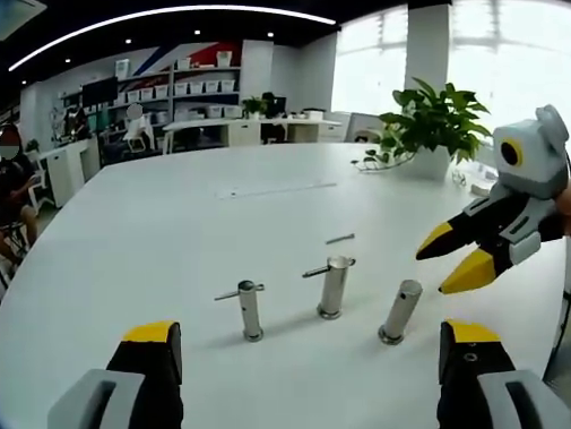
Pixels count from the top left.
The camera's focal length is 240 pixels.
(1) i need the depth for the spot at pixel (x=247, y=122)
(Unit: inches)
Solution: about 109.0 in
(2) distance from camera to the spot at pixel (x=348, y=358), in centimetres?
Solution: about 17.3 cm
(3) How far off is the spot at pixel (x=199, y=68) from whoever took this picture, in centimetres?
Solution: about 408.5 cm
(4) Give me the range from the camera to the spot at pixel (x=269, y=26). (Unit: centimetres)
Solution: about 406.9 cm
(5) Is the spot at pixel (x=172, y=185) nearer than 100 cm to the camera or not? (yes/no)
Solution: yes
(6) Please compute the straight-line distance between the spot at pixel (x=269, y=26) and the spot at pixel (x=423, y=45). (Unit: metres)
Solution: about 3.584 m
